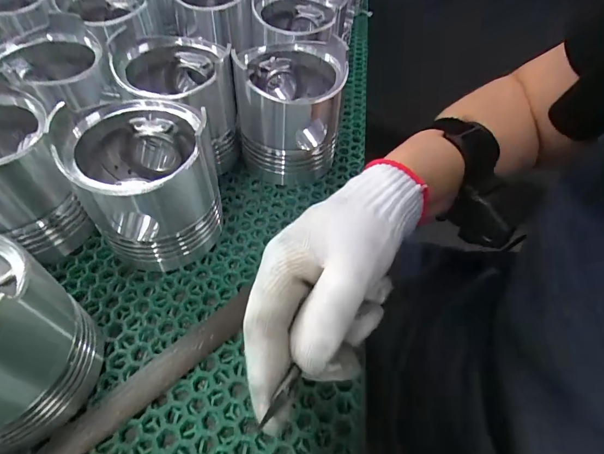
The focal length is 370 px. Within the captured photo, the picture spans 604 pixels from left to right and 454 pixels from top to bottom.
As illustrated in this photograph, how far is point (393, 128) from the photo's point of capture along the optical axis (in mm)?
977

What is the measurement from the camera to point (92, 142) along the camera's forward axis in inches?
9.50

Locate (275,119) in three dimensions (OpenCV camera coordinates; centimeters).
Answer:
(-1.9, -7.7, 26.2)

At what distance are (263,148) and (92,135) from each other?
117mm

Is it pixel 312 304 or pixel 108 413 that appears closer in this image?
pixel 312 304

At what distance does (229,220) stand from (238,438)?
153mm

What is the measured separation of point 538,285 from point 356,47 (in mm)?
370

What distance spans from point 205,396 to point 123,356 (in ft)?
0.188

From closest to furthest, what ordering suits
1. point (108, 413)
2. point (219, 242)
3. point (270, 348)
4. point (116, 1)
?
point (270, 348), point (108, 413), point (219, 242), point (116, 1)

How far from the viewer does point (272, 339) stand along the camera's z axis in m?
0.163

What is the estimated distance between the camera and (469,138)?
0.862ft

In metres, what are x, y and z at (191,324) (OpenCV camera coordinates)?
(-0.072, 0.063, 0.236)

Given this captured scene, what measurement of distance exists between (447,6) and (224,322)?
632mm

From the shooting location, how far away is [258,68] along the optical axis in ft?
0.969

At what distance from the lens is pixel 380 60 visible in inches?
24.90

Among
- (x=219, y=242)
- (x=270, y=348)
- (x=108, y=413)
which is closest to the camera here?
(x=270, y=348)

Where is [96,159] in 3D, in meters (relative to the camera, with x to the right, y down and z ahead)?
(-0.138, -0.046, 0.247)

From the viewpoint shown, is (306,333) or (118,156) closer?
(306,333)

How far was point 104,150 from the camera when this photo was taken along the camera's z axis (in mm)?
247

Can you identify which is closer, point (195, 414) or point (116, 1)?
point (195, 414)

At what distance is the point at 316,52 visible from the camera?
0.962 ft

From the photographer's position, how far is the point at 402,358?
357 millimetres

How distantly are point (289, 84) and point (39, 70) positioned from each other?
0.652 feet
